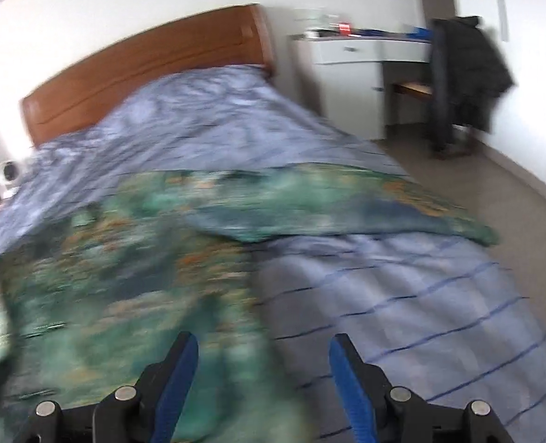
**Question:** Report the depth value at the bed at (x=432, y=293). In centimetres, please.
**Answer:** 23.5cm.

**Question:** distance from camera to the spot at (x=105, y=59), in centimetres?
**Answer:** 143.2cm.

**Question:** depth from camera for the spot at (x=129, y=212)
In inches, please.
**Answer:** 18.6in.

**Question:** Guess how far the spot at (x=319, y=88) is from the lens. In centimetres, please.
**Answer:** 157.8cm.

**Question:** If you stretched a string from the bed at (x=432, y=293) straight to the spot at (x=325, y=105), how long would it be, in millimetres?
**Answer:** 1588mm.

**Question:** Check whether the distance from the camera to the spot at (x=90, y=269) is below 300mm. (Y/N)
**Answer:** N.

